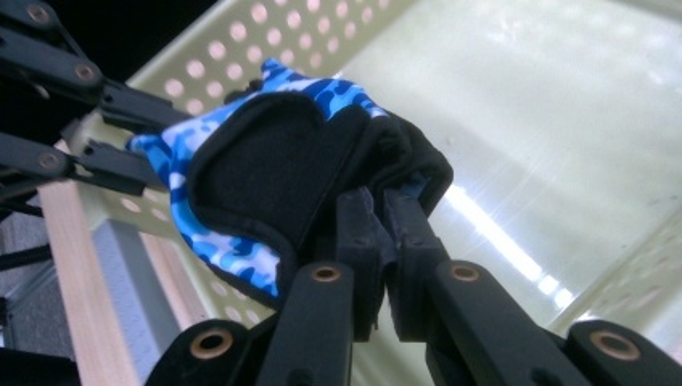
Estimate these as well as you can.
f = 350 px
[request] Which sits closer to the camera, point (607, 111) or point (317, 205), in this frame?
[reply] Point (317, 205).
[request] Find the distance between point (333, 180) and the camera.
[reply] 9.3 cm.
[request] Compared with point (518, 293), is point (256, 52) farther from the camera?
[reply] Yes.
